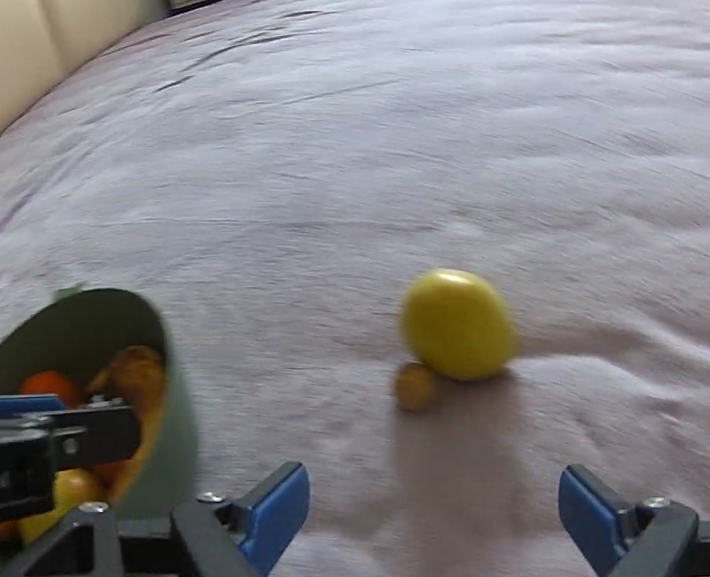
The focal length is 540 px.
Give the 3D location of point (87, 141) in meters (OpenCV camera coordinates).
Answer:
(-0.454, -0.251, 0.819)

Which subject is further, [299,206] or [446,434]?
[299,206]

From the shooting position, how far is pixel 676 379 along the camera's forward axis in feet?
0.866

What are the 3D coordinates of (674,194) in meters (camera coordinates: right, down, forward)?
(0.251, -0.082, 0.380)

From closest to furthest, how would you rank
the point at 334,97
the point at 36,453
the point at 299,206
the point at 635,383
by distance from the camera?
the point at 36,453 → the point at 635,383 → the point at 299,206 → the point at 334,97

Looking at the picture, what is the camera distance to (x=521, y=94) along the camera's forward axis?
56.5 cm

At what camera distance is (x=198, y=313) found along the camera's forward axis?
40.7cm

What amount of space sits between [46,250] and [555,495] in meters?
0.578

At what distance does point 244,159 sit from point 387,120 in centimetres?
16.1

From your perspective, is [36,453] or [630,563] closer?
[630,563]

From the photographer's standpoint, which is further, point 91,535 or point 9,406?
point 9,406

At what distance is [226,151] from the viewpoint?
617 mm

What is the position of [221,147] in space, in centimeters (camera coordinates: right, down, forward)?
(-16.1, -16.8, 62.7)

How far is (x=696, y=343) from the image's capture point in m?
0.276

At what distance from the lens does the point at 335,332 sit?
357mm

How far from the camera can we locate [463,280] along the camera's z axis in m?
0.292

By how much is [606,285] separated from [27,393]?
0.389 meters

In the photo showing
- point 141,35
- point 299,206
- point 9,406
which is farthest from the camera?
point 141,35

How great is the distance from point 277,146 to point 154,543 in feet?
1.802

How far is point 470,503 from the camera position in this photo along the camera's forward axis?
24.9 cm

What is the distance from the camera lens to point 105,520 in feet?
0.266

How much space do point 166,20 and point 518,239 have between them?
5.299ft

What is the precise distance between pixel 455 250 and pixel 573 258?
8.4cm
